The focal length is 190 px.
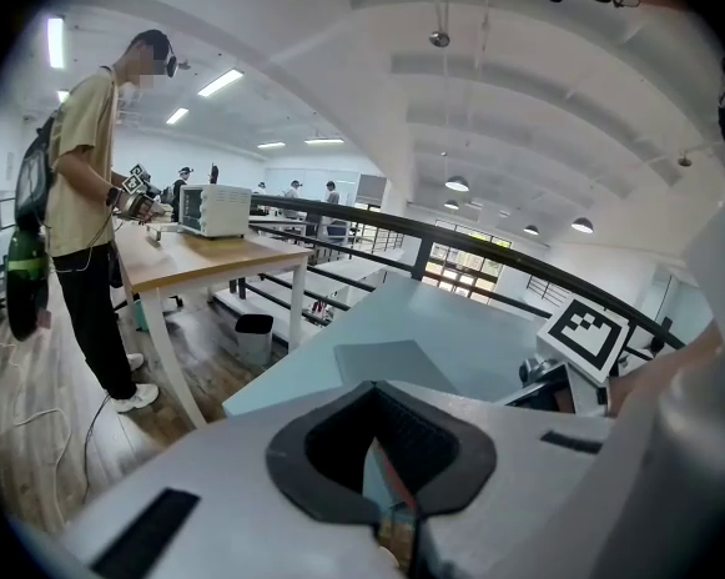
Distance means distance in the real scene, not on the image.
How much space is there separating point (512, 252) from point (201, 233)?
1.530 metres

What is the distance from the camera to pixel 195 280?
48.5 centimetres

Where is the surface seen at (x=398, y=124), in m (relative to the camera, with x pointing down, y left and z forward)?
(-3.615, -0.750, 3.284)

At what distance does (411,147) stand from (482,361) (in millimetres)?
5978

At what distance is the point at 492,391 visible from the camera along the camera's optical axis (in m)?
0.256

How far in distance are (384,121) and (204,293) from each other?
3.994 metres

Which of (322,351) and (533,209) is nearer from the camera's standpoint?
(322,351)

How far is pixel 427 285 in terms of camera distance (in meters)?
0.816

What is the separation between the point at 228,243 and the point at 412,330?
0.920 metres

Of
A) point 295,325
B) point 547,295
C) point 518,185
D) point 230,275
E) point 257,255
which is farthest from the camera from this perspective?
point 547,295

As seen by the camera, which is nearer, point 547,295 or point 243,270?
point 243,270

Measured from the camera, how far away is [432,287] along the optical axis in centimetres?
79.8

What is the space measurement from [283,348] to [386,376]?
1.248 metres

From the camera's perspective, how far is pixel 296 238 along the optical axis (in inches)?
46.98

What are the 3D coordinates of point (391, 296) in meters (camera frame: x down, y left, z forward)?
(0.022, -0.091, 0.592)

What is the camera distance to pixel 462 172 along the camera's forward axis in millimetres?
4730

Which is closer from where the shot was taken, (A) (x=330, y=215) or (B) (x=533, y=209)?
(A) (x=330, y=215)

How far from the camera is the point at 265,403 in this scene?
0.612ft

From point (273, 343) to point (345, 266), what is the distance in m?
2.331

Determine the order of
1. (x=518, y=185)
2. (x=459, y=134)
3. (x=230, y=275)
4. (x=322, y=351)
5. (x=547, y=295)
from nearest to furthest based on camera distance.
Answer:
(x=322, y=351) < (x=230, y=275) < (x=459, y=134) < (x=518, y=185) < (x=547, y=295)

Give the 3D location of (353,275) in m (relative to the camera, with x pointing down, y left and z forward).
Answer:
(-0.269, 0.164, 3.499)

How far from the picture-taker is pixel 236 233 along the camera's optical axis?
3.042 feet

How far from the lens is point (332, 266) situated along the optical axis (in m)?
3.272
